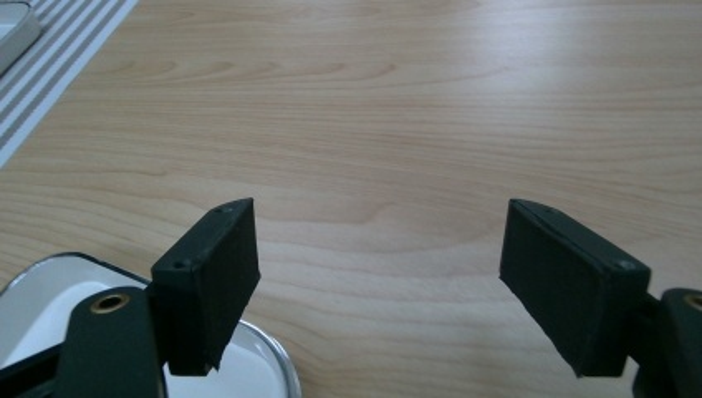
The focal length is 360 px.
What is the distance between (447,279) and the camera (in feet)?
0.492

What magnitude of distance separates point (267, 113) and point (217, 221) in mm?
152

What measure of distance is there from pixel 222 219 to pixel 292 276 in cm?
8.6

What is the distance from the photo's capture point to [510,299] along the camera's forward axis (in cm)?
14.1

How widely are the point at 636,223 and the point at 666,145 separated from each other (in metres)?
0.045

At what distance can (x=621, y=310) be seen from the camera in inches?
2.59

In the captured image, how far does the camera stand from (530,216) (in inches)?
3.42

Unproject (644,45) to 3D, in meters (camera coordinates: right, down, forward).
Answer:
(0.159, -0.082, 0.193)

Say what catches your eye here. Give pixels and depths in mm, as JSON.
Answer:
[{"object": "tray", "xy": [249, 365], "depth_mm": 144}]

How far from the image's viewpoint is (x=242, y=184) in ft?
0.647

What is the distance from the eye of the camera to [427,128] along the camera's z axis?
0.631ft

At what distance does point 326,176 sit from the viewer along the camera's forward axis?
7.45 inches

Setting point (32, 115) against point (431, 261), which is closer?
point (431, 261)

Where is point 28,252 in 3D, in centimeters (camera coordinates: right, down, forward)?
(-18.2, 3.1, 20.3)

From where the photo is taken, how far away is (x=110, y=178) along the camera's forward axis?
0.726ft

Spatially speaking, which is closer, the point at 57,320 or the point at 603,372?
the point at 603,372

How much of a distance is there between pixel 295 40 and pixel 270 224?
5.74 inches

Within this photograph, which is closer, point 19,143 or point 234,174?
point 234,174
